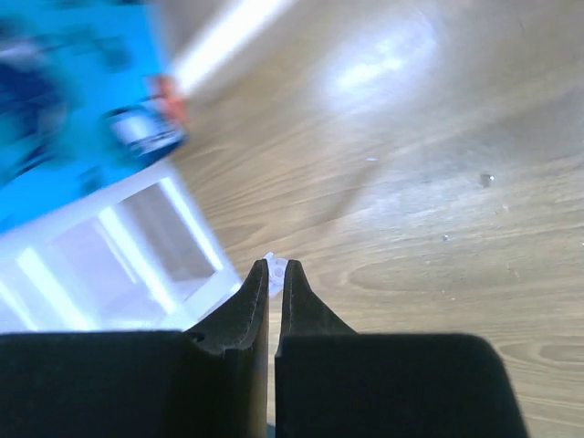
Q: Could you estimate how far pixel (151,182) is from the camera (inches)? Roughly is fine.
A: 13 inches
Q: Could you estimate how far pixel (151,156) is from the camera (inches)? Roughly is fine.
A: 9 inches
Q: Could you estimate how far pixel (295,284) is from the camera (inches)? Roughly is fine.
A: 4 inches
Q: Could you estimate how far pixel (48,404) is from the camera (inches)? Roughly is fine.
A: 1 inch
